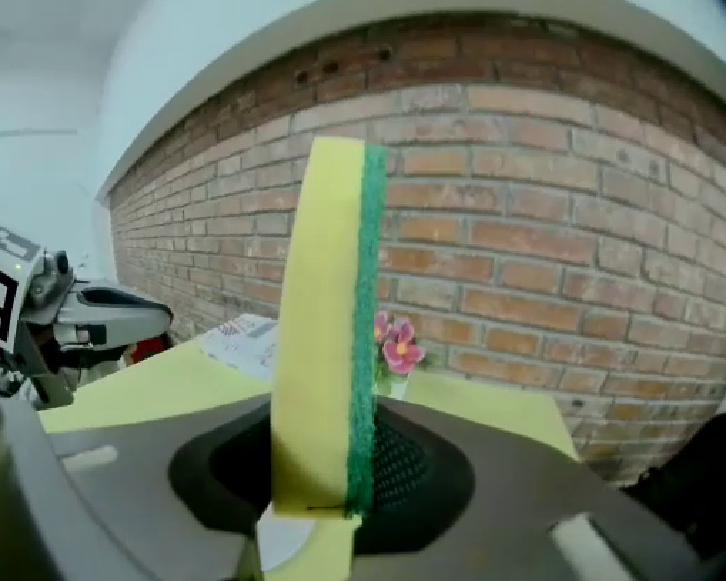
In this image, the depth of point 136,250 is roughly 0.909 metres.
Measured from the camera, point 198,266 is 0.644 metres away.
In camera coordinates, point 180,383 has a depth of 0.296 metres.
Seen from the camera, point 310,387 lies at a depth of 0.067 metres.
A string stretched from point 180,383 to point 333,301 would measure 0.425 metres.
